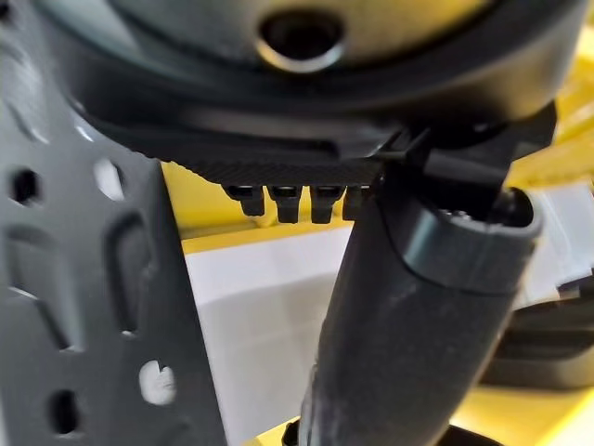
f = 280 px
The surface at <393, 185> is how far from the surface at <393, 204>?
5mm or so.

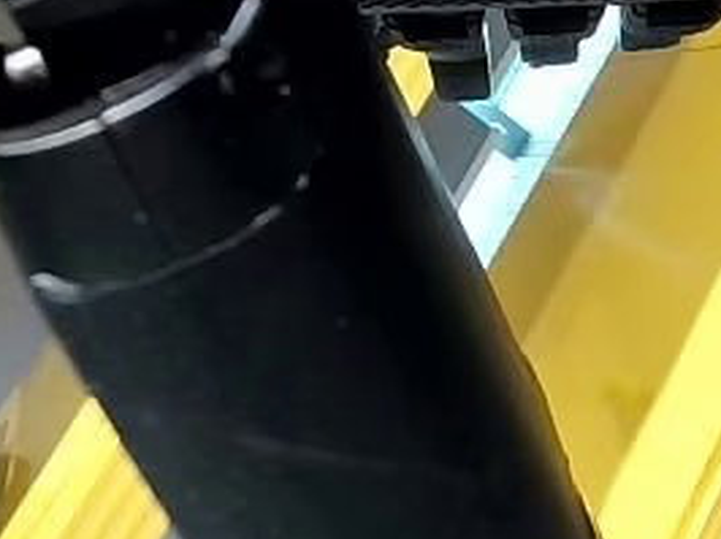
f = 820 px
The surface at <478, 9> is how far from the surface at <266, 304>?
39mm or so.

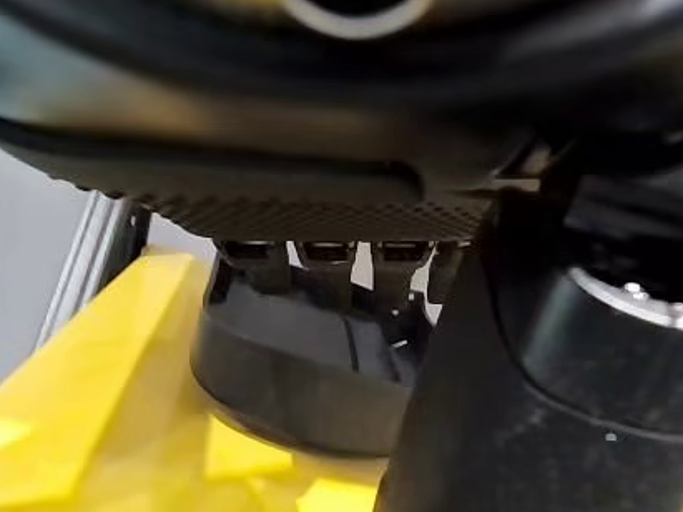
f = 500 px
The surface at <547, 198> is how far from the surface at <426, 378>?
31mm or so.

